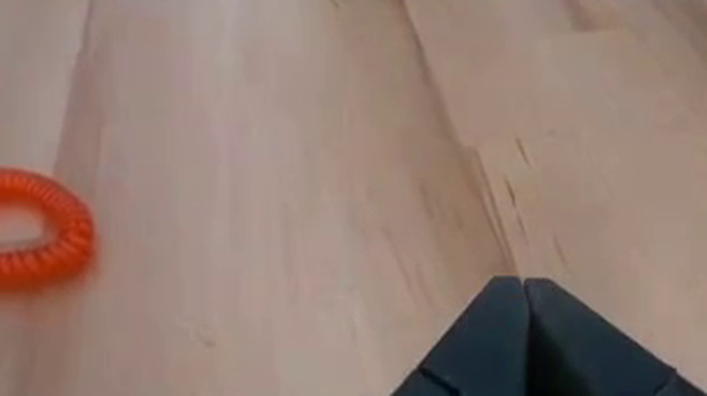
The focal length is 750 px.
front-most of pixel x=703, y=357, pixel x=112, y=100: Pixel x=703, y=357.
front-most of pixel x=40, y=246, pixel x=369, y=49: Pixel x=40, y=246.
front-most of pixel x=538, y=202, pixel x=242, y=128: Pixel x=538, y=202.
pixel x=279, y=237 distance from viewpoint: 24.0 cm.
